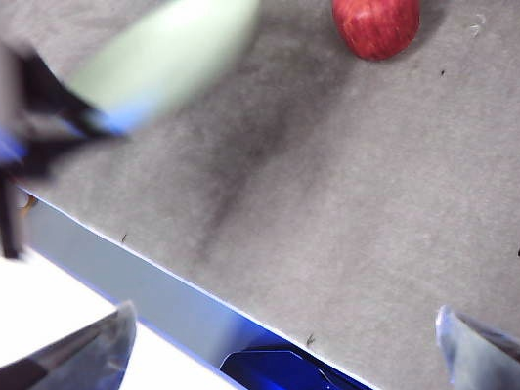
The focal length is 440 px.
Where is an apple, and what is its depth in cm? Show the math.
Position in the image: (376, 28)
Edges: (338, 30), (417, 30)
Span in the image = 417 - 338 = 79 px
True span ≈ 6.6 cm
Distance from the camera = focal length × true span / span in the image = 440 × 6.6 / 79 = 36.8 cm
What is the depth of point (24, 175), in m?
0.273
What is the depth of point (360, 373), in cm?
32.1
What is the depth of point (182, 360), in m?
0.372
